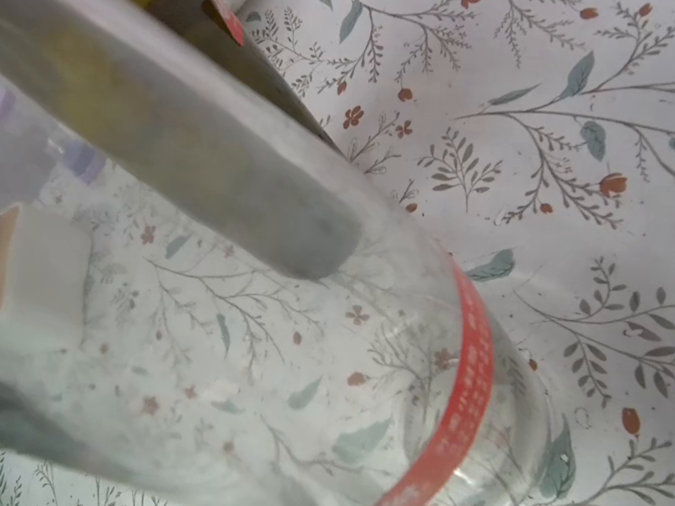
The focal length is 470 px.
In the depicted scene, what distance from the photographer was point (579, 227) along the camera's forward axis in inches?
8.80

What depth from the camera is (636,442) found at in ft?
0.581

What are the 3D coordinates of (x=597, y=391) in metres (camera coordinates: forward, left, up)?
(0.191, -0.111, -0.055)

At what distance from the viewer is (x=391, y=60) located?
1.120 ft

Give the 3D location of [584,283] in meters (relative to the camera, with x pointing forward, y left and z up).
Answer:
(0.212, -0.115, -0.013)

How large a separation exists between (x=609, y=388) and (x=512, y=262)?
0.071 meters

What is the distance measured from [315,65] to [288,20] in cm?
7.3

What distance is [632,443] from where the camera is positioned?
17.8 centimetres

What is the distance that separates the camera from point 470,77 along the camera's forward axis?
0.973 ft

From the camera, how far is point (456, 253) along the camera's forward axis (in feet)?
0.830

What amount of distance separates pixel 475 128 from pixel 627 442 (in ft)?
0.575

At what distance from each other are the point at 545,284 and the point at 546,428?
6.3 centimetres

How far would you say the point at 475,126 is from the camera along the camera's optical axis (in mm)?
281

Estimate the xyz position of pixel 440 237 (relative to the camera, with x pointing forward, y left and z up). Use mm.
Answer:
(262, -58, 7)

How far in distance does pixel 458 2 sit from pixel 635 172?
17.4 cm

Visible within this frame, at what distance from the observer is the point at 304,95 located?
0.375 meters

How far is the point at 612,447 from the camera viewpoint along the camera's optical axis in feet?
0.593

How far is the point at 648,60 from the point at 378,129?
6.05 inches
